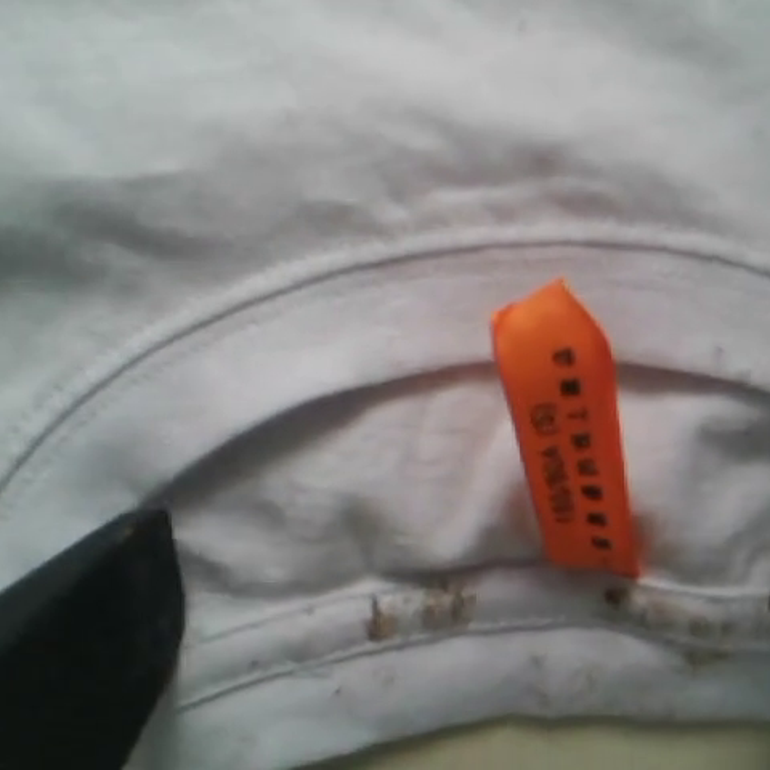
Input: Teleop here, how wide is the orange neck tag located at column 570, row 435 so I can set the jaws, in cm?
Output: 1.4 cm
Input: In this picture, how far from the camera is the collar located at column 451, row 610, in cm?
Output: 12.4 cm
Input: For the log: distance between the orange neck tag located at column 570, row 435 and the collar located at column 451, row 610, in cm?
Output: 3.9 cm
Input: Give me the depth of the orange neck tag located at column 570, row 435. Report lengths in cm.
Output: 10.4 cm
